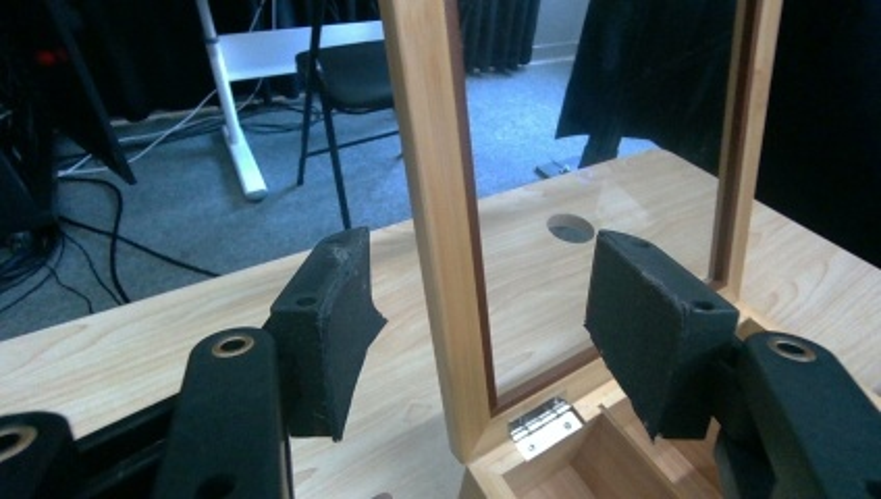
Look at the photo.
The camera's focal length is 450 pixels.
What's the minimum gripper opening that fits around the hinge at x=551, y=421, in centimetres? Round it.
2 cm
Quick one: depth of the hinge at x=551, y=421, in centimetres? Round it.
About 23 cm from the camera.
